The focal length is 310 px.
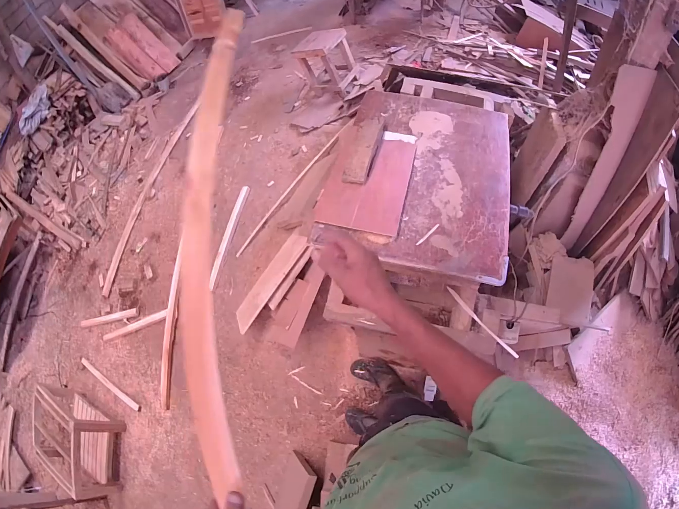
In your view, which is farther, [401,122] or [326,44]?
[326,44]

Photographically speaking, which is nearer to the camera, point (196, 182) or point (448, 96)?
point (196, 182)

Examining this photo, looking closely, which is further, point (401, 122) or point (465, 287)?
point (401, 122)

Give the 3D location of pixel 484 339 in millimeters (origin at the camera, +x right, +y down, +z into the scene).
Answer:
(412, 249, 808)

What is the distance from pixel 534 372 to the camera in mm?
1241

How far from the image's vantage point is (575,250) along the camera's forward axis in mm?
1246

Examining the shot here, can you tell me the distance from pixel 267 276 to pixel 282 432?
2.638ft

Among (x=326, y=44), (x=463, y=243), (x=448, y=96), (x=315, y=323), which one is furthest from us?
(x=326, y=44)

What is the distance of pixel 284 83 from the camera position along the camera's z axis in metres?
2.322

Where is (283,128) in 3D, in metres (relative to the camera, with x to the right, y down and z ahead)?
(-0.412, -0.889, 2.076)

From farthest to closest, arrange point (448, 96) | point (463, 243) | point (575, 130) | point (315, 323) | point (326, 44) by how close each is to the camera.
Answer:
1. point (326, 44)
2. point (315, 323)
3. point (448, 96)
4. point (575, 130)
5. point (463, 243)

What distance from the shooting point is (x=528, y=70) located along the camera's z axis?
1833 millimetres

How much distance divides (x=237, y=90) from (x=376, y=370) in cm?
240.3

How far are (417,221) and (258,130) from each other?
1725 mm

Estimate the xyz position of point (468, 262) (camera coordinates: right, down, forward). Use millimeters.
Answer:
(339, 22, 781)

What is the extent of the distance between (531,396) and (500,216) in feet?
2.047

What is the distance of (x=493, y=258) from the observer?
2.536 ft

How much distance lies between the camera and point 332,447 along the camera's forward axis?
3.965ft

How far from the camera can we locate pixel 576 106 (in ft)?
2.895

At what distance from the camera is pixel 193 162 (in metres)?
0.458

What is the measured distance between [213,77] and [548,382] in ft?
5.696

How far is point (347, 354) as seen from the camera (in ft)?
4.666

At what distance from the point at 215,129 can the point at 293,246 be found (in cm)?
110.1
